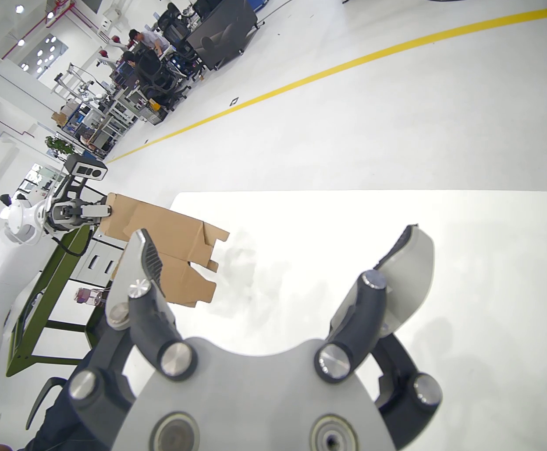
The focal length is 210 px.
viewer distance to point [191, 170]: 226 cm
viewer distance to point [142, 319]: 7 cm
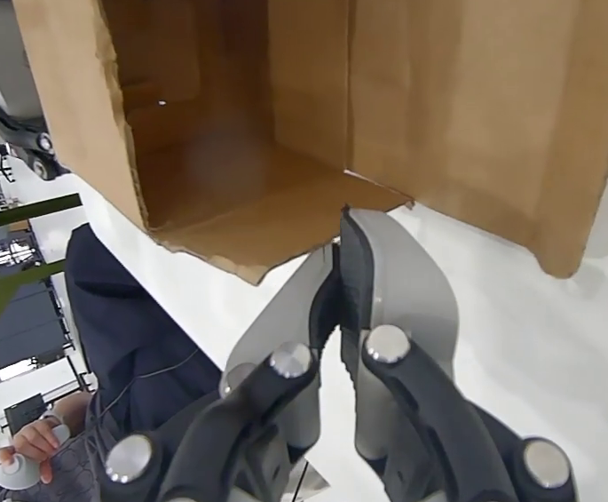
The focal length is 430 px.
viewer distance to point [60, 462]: 86 cm
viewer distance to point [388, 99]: 14 cm
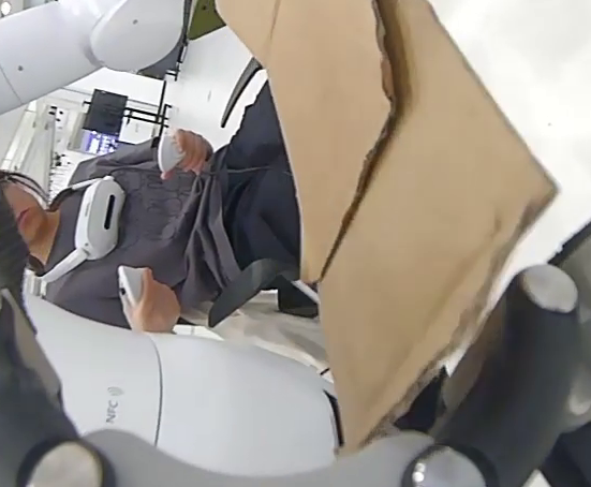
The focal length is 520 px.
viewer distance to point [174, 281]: 104 cm
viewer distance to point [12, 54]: 47 cm
